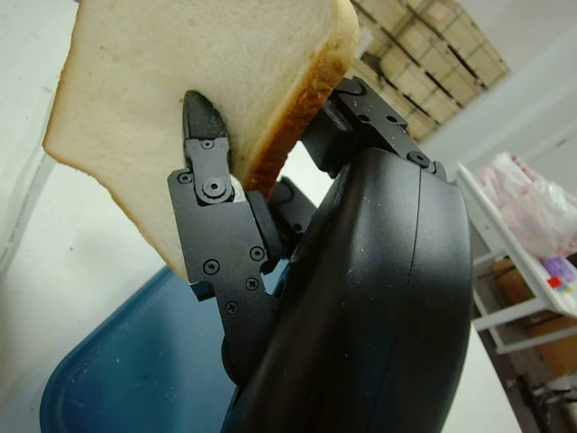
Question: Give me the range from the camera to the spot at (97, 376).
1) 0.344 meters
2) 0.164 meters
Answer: 2)

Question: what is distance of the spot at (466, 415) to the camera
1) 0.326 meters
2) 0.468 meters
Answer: 1)

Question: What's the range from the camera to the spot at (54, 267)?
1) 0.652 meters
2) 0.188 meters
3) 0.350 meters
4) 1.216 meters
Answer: 2)

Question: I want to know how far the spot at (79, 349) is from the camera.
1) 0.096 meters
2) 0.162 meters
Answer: 2)

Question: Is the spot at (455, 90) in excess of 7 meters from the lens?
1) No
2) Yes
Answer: 1)

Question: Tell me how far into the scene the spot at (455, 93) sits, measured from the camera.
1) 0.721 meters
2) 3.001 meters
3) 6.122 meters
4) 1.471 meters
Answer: 2)

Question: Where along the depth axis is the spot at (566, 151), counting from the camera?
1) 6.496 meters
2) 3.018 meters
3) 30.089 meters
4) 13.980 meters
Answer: 2)

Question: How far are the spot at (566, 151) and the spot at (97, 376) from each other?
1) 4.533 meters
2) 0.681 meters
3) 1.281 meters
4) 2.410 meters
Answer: 1)

